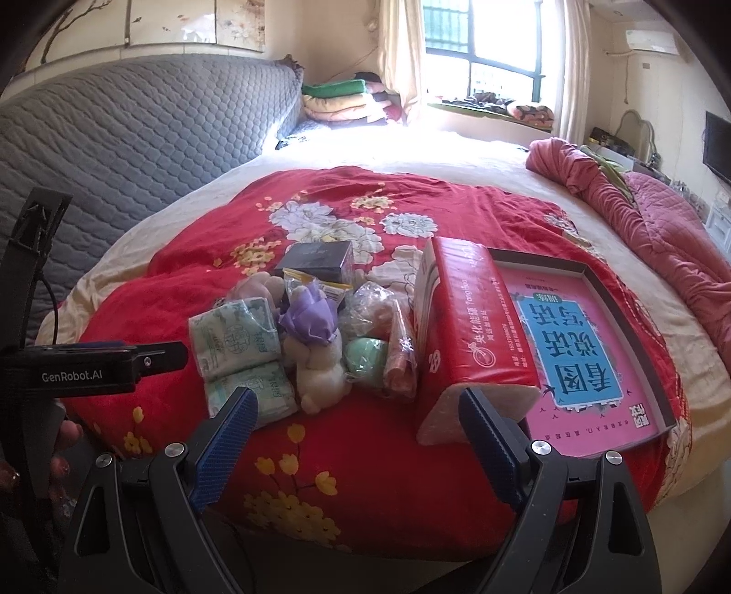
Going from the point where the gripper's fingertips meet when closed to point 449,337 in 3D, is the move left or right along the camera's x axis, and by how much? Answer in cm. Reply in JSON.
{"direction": "right", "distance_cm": 5.8}

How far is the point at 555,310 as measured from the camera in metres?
0.313

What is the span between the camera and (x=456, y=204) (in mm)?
571

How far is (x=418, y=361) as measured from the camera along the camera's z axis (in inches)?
8.84

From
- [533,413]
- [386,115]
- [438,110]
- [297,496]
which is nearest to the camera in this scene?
[297,496]

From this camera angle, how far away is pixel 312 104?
153.8cm

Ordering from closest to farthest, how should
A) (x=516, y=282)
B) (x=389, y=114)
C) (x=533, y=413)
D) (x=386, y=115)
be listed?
(x=533, y=413) < (x=516, y=282) < (x=386, y=115) < (x=389, y=114)

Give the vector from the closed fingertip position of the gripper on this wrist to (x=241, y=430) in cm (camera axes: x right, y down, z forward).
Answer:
(-4.8, 1.0, -3.2)

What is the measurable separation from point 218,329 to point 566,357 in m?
0.358

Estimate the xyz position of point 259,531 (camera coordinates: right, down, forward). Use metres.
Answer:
(-0.100, 0.215, 0.204)

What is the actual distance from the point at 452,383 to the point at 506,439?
0.259 ft

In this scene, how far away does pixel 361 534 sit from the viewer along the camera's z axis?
17.3 cm

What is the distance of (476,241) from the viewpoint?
1.466 ft

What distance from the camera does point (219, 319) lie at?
8.72 inches

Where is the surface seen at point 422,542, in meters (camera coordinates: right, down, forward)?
(0.049, 0.181, 0.164)

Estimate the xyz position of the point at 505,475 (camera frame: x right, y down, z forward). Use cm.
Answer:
(4.5, 5.0, 6.8)

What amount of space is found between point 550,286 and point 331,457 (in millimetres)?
371

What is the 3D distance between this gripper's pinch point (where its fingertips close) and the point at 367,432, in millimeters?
106

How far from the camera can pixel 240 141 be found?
97.0 centimetres

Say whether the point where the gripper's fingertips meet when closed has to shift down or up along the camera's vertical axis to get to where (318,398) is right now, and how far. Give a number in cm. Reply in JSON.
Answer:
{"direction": "down", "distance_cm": 3.0}

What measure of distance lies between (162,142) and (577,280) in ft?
3.578

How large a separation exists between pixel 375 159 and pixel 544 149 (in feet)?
2.362

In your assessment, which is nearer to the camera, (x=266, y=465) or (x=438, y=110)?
(x=266, y=465)

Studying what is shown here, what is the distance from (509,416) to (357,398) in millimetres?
127

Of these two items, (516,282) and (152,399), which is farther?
(516,282)

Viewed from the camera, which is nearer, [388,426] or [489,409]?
[489,409]

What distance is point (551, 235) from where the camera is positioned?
438 millimetres
